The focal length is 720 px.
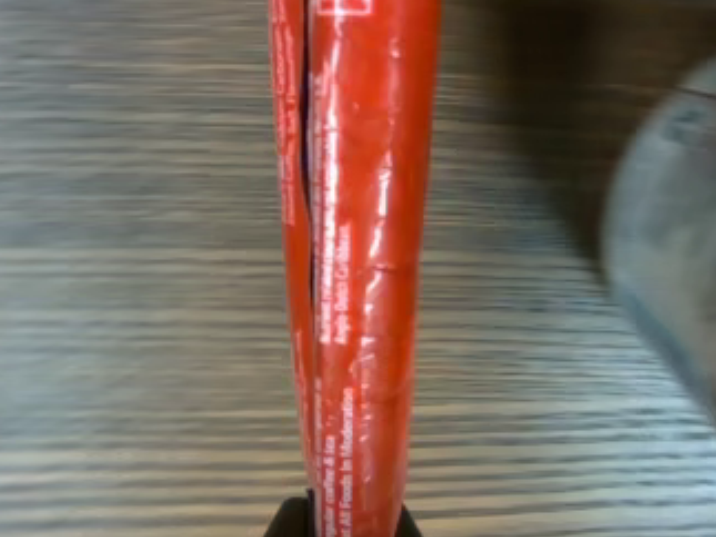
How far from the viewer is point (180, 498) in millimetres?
158

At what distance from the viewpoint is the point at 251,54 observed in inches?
4.69

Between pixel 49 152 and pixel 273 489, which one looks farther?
pixel 273 489

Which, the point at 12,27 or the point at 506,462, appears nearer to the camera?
the point at 12,27

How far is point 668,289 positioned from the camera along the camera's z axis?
110mm

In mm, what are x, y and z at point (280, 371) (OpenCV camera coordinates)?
(-16, 21, 145)

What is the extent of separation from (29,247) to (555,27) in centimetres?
10.1

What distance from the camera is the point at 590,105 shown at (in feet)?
0.415

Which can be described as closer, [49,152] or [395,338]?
[395,338]

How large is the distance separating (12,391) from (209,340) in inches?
1.65

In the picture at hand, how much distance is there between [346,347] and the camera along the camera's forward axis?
64 millimetres

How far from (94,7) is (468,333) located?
9.0 cm

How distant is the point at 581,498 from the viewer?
165mm

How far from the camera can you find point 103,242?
5.17 inches

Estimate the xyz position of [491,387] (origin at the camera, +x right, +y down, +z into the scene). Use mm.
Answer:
(28, 25, 150)

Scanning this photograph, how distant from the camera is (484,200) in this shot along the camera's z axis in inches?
5.22

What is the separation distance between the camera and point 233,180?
0.420 feet

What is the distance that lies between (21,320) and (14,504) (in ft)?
0.155

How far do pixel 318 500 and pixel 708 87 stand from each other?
0.094 meters

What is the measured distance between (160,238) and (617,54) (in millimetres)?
87

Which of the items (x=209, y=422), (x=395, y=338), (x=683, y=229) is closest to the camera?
(x=395, y=338)

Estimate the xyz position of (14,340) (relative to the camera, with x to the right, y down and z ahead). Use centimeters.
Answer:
(-6.7, 1.4, 13.9)

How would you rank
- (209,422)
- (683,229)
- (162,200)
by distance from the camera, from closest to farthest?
(683,229)
(162,200)
(209,422)
